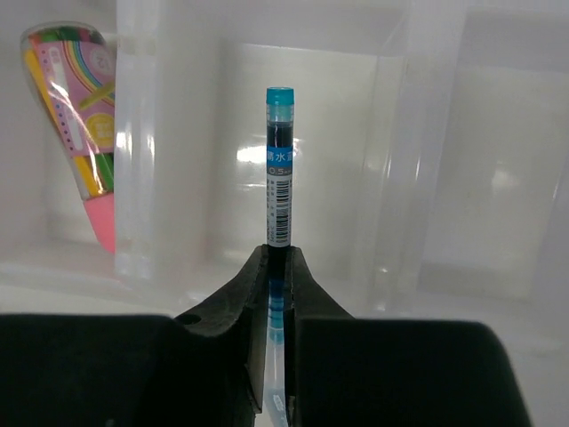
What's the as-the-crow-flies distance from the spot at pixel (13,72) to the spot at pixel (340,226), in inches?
8.6 inches.
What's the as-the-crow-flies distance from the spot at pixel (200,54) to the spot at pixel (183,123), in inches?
1.6 inches.
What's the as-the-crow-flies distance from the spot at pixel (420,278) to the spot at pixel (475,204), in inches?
2.3 inches.
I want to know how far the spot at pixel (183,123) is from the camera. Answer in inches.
6.9 inches.
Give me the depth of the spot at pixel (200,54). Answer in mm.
186 millimetres.
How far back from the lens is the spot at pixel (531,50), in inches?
7.1 inches.
